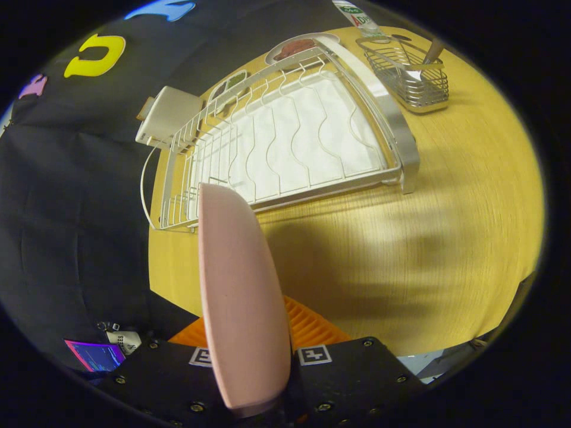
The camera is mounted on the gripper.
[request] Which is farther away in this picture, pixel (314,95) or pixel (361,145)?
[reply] Pixel (314,95)
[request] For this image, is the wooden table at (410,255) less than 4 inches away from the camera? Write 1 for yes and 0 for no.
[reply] 0
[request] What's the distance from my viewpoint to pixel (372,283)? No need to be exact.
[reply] 7 inches
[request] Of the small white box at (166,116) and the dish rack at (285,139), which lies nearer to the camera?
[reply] The dish rack
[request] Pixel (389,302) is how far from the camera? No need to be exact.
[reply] 7 inches
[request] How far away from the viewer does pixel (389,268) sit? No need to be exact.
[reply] 7 inches
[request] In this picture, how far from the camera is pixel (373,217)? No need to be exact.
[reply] 8 inches
